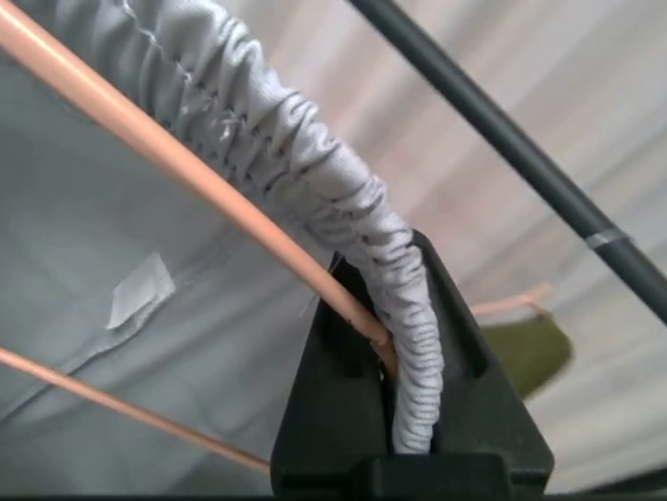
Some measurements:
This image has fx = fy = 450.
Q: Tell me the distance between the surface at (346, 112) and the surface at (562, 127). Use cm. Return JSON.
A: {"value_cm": 46.8}
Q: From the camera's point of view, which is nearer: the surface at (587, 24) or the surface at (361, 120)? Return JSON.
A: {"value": "surface at (587, 24)"}
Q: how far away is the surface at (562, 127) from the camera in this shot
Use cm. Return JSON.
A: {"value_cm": 86.3}
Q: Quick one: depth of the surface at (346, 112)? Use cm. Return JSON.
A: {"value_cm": 105.9}
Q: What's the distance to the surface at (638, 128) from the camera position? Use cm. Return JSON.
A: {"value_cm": 80.8}
